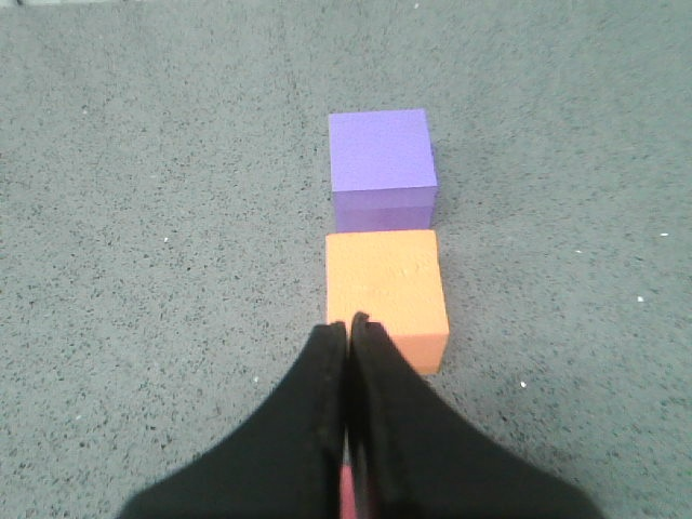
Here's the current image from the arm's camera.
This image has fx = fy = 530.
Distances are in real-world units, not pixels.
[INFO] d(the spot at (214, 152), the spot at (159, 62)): 0.12 m.
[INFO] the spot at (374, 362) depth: 0.10 m.
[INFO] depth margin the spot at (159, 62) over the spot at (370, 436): 0.38 m.
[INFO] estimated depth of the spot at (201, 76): 0.45 m.
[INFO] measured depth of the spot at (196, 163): 0.40 m.
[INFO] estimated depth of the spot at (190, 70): 0.45 m.
